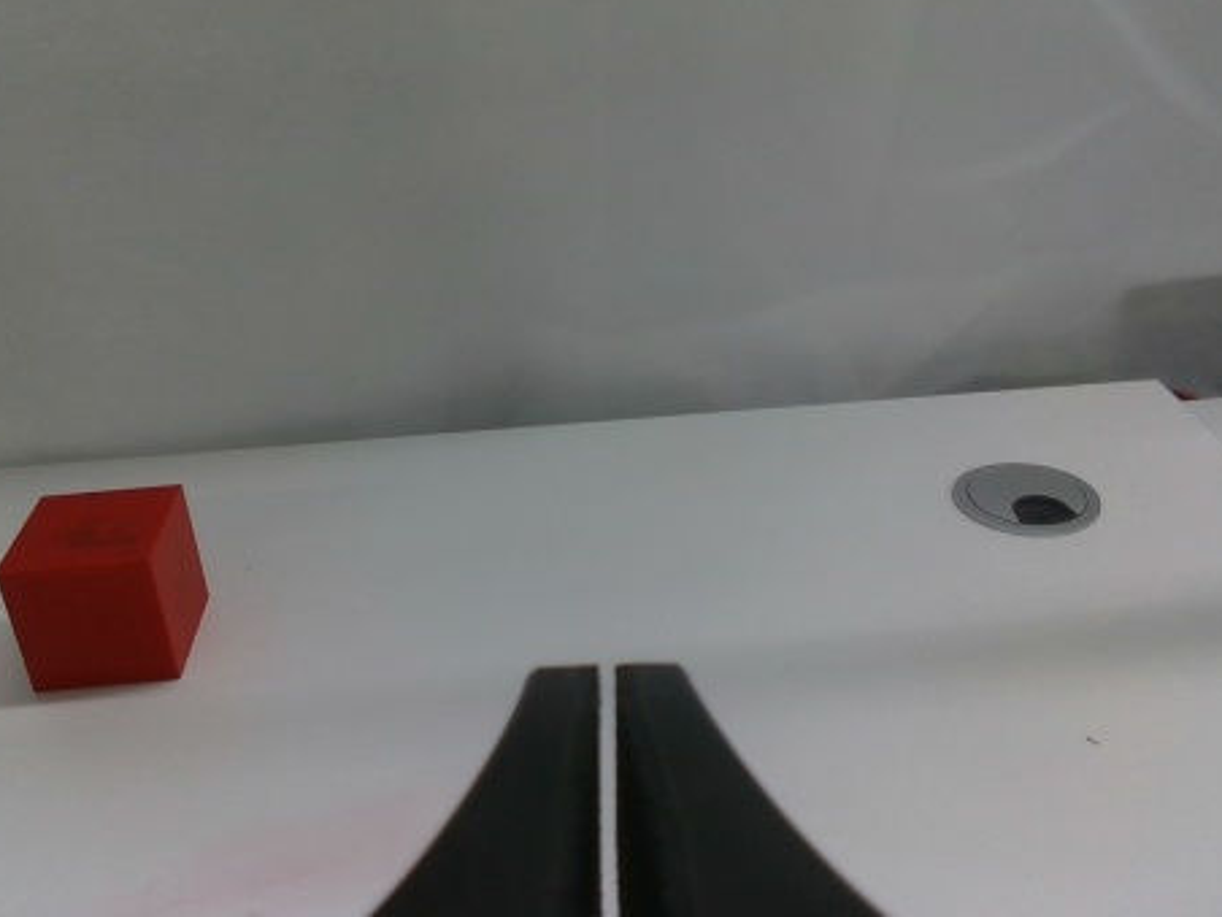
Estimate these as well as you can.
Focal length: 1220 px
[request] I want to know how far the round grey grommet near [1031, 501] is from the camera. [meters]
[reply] Looks like 0.496 m.
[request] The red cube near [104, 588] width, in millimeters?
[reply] Approximately 70 mm.
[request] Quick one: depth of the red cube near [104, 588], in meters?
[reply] Looks like 0.408 m.
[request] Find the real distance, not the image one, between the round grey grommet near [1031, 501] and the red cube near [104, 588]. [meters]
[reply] 0.354 m
